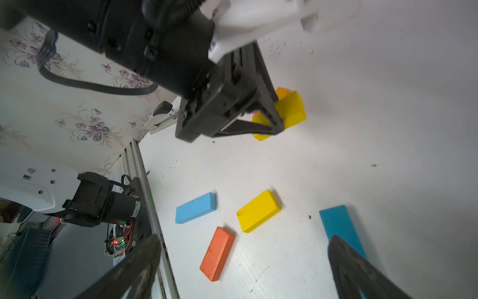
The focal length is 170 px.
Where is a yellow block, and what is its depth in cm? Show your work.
Location: (263, 208)
Edge pixels: (240, 224), (274, 199)
Span in the image = √((274 − 240)² + (224 − 199)²) = 42 px
Physical span ≈ 6.1 cm
Distance from the camera = focal length × physical span / span in the image = 170 × 6.1 / 42 = 24.7 cm
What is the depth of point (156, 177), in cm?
43.7
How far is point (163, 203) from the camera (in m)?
0.378
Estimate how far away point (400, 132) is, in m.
0.202
